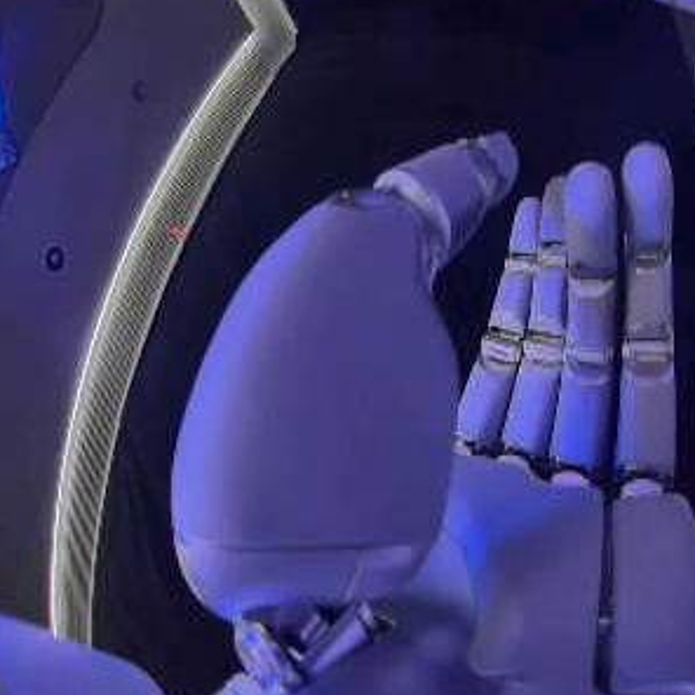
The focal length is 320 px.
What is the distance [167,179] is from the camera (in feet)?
4.015

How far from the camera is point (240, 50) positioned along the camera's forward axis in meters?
1.260

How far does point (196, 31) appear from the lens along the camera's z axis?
111.5 centimetres

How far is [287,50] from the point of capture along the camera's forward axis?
137.9 centimetres

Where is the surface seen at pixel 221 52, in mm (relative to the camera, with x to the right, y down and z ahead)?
(-687, -1070, 1220)

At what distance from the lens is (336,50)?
1063 millimetres

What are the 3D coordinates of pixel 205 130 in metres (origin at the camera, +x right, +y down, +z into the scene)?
(-0.700, -0.745, 1.268)

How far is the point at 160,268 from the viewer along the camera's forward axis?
1.279m

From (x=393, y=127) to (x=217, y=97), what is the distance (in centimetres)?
100.6

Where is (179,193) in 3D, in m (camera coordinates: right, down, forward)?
(-0.773, -0.494, 1.265)

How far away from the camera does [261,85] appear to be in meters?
1.359

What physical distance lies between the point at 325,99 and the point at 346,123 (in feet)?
0.660

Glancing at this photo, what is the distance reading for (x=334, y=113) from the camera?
94.6 cm

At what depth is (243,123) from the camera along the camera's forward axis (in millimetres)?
1357
